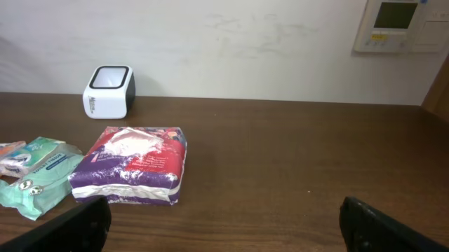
**how far to the packet located at <33, 194> from the fingertips
I need it in cm.**
28.4 cm

